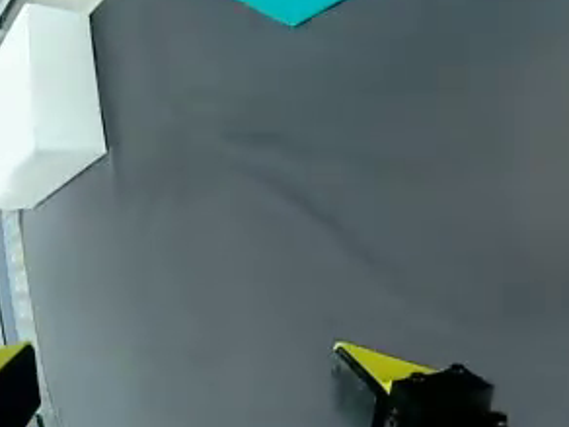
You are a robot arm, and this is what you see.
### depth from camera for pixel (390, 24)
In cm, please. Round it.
37 cm

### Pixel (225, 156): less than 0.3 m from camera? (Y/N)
N

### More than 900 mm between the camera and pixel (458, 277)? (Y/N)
N

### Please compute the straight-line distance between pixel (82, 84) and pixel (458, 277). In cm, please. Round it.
65 cm

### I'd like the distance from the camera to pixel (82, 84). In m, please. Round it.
0.63 m

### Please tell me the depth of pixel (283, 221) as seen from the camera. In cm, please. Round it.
45 cm

